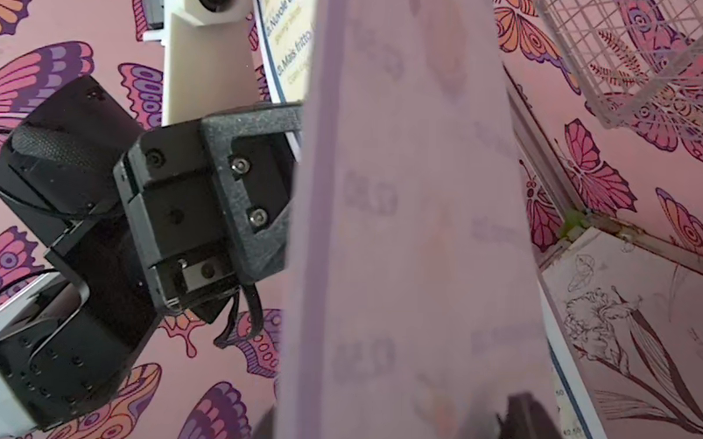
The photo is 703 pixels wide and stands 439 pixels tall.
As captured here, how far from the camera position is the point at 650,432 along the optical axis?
563mm

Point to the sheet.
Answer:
[391, 42]

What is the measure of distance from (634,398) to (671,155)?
23.6 centimetres

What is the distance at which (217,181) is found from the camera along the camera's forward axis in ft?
0.821

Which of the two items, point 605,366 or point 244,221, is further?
point 605,366

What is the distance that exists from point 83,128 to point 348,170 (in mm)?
277

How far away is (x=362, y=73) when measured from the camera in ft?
0.237

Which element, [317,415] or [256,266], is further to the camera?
[256,266]

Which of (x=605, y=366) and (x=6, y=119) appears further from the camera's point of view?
(x=6, y=119)

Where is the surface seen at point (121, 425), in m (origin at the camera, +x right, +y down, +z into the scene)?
(-0.295, 0.239, 0.856)

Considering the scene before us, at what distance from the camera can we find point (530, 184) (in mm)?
912

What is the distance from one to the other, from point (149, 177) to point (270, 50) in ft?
0.220

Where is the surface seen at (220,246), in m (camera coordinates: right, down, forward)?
(-0.054, 0.008, 0.258)

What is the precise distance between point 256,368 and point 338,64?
84.6 centimetres

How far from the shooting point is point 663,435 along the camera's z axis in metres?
0.553

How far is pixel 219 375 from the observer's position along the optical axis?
2.856 ft

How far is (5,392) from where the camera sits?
1.120 ft

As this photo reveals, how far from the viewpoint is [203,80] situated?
10.57 inches
